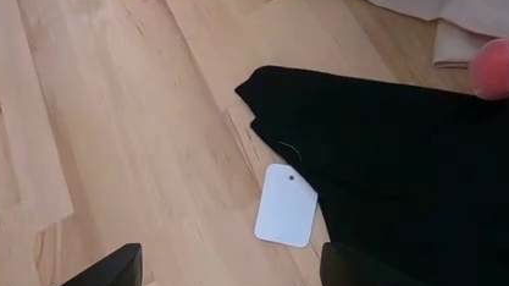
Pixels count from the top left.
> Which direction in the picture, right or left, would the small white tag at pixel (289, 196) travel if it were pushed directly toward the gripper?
left
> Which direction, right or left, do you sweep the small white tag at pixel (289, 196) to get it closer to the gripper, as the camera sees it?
left
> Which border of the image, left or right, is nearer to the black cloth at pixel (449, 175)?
right
